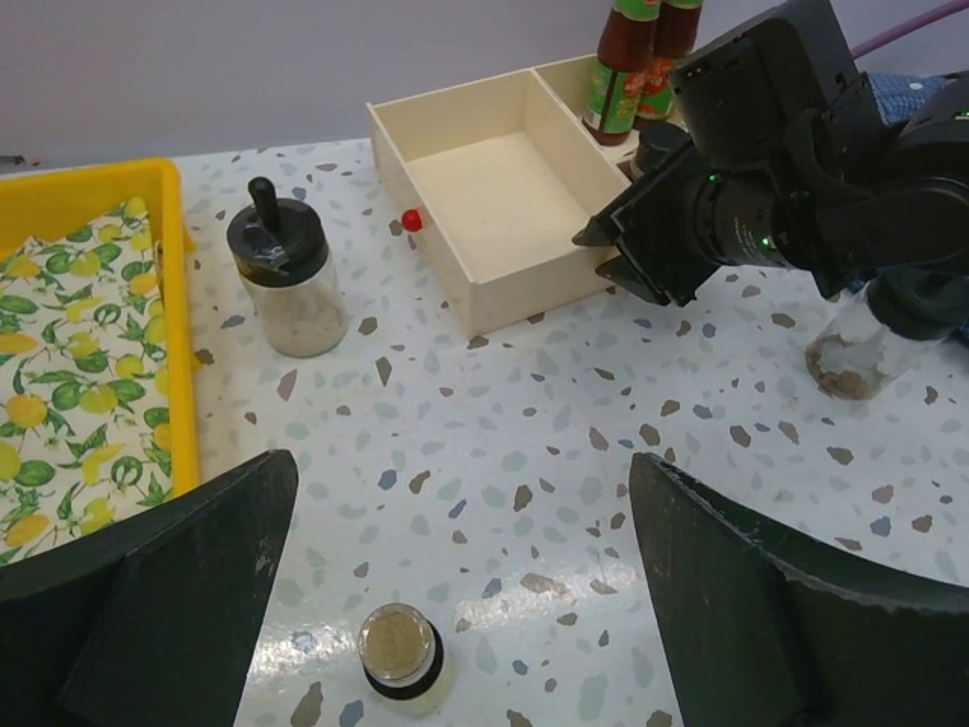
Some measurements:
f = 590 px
**Planning a pinch grasp on the black-lidded jar near column 277, row 241: how wide is it?**
62 mm

**What is the distance between the black-lidded jar near column 277, row 241 and the red sauce bottle near column 624, row 46, measured point to point?**
368 mm

